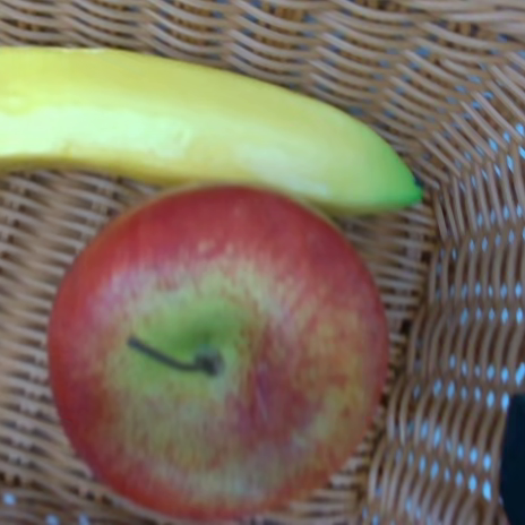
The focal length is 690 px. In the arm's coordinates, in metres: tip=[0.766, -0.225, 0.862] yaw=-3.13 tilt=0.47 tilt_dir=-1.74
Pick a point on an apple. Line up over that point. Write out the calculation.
Apple: at (218, 327)
Going straight down, the gripper lands at: (219, 408)
Error right in the image ≈ 0.000 m
Error up in the image ≈ 0.016 m
Image right, in the arm's axes = (cos(yaw), sin(yaw)) = (cos(-3.13), sin(-3.13)) = (-1.000, -0.012)
Image up, in the arm's axes = (-sin(yaw), cos(yaw)) = (0.012, -1.000)
Move = error right × image right + error up × image up = 0.000 × (-1.000, -0.012) + 0.016 × (0.012, -1.000) = (0.000, -0.016) m
New position = tip + move = (0.766, -0.225) + (0.000, -0.016) = (0.766, -0.241) m
Distance to move = √(0.000² + (-0.016)²) = 0.016 m
Lined up before the move (within 0.02 m)? 0.016 < 0.02, so yes
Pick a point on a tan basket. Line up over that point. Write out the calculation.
Tan basket: at (459, 71)
Going straight down, the gripper lands at: (219, 408)
Error right in the image ≈ 0.069 m
Error up in the image ≈ 0.083 m
Image right, in the arm's axes = (cos(yaw), sin(yaw)) = (cos(-3.13), sin(-3.13)) = (-1.000, -0.012)
Image up, in the arm's axes = (-sin(yaw), cos(yaw)) = (0.012, -1.000)
Move = error right × image right + error up × image up = 0.069 × (-1.000, -0.012) + 0.083 × (0.012, -1.000) = (-0.068, -0.084) m
New position = tip + move = (0.766, -0.225) + (-0.068, -0.084) = (0.698, -0.309) m
Distance to move = √((-0.068)² + (-0.084)²) = 0.108 m
Lined up before the move (within 0.02 m)? 0.108 ≥ 0.02, so no
